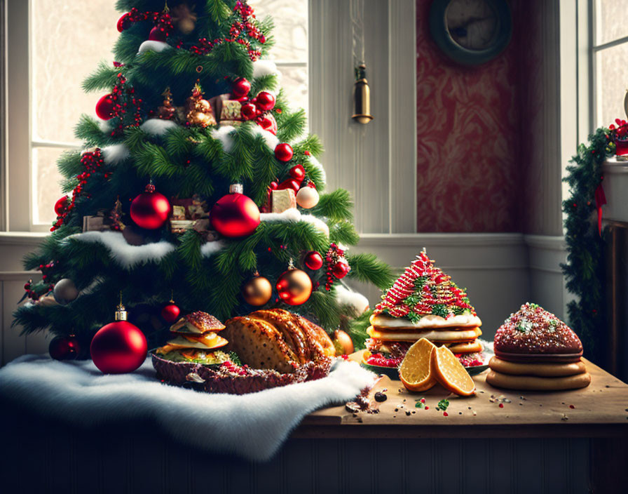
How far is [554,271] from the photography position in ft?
8.50

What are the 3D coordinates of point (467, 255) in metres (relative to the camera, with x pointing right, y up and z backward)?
(0.87, -0.05, -2.90)

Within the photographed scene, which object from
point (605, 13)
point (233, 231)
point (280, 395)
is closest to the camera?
point (280, 395)

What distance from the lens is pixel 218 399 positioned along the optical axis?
1349 millimetres

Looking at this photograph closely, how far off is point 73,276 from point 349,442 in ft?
3.94

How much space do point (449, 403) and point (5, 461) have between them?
4.04 ft

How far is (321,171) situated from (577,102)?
138 cm

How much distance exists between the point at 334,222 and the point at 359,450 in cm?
113

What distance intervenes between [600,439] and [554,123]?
5.72 ft

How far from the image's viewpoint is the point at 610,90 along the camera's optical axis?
8.13 ft

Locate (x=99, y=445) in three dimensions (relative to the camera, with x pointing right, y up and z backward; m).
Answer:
(-0.57, -0.53, -1.36)

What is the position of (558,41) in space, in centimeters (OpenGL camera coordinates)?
(122, 102, -255)

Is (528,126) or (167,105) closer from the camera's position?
(167,105)

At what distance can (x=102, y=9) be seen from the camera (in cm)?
291

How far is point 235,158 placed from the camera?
75.5 inches

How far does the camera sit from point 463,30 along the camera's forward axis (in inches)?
112

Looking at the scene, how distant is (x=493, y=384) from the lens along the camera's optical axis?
1.50m

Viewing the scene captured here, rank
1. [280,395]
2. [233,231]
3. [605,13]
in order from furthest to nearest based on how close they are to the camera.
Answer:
[605,13], [233,231], [280,395]

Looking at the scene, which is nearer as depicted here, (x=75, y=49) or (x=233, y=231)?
(x=233, y=231)

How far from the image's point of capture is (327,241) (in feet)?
6.54

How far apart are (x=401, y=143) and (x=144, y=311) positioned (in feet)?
5.52

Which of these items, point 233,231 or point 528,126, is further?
point 528,126

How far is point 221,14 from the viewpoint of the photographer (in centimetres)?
204
